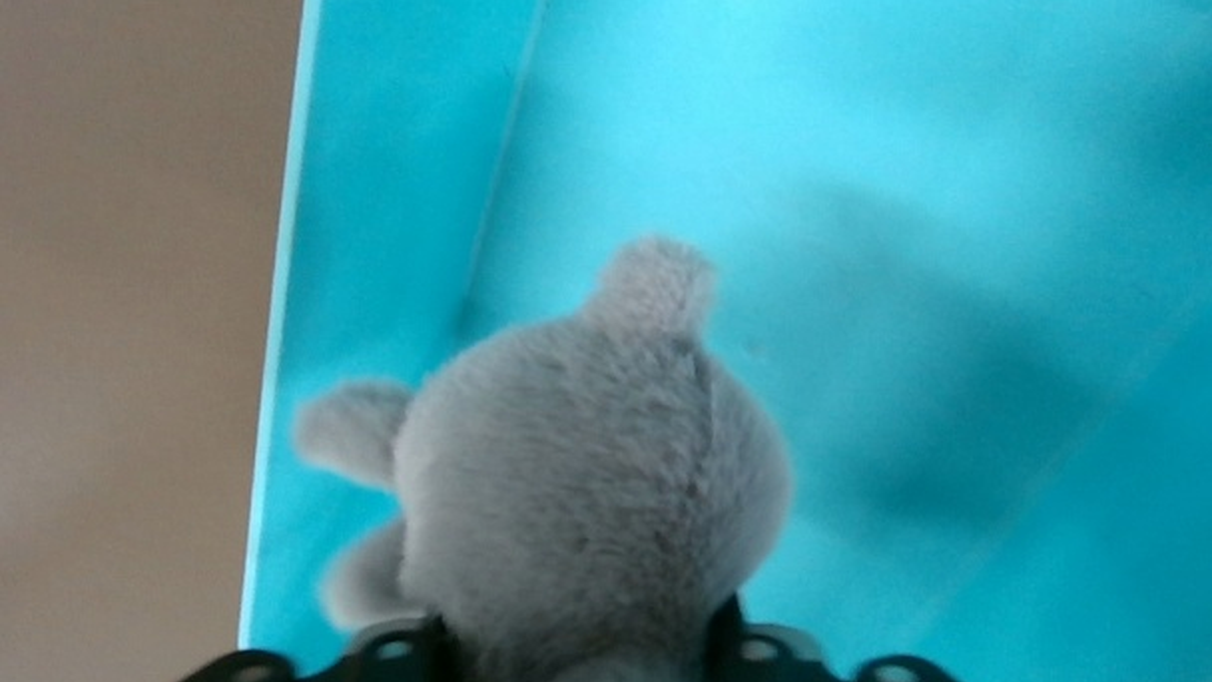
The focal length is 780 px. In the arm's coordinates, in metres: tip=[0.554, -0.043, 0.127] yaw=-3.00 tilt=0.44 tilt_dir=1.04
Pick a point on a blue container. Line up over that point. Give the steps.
Blue container: pixel (945, 84)
Where the gripper would land: (717, 346)
Error right in the picture: about 0.066 m
Error up in the picture: about 0.093 m
Picture right, in the arm's axes = (cos(yaw), sin(yaw)) = (cos(-3.00), sin(-3.00)) = (-0.990, -0.141)
Picture up, in the arm's axes = (-sin(yaw), cos(yaw)) = (0.141, -0.990)
Move = error right * picture right + error up * picture up = 0.066 * (-0.990, -0.141) + 0.093 * (0.141, -0.990) = (-0.052, -0.101) m
Target = tip + move = (0.554, -0.043) + (-0.052, -0.101) = (0.502, -0.144) m
Length of the move = sqrt((-0.052)^2 + (-0.101)^2) = 0.114 m
Lined up to begin with (within 0.02 m)? 0.114 >= 0.02, so no
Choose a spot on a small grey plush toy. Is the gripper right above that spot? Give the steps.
Small grey plush toy: pixel (587, 475)
Where the gripper would land: (717, 346)
Error right in the picture: about 0.006 m, after correcting for the viewing angle (in raw pixels, the point is left of the landing spot)
Error up in the picture: about 0.048 m, after correcting for the viewing angle (in raw pixels, the point is below the landing spot)
Picture right, in the arm's axes = (cos(yaw), sin(yaw)) = (cos(-3.00), sin(-3.00)) = (-0.990, -0.141)
Picture up, in the arm's axes = (-sin(yaw), cos(yaw)) = (0.141, -0.990)
Move = error right * picture right + error up * picture up = 0.006 * (-0.990, -0.141) + 0.048 * (0.141, -0.990) = (0.001, -0.048) m
Target = tip + move = (0.554, -0.043) + (0.001, -0.048) = (0.555, -0.091) m
Length of the move = sqrt(0.001^2 + (-0.048)^2) = 0.048 m
Lined up (within 0.02 m)? 0.048 >= 0.02, so no
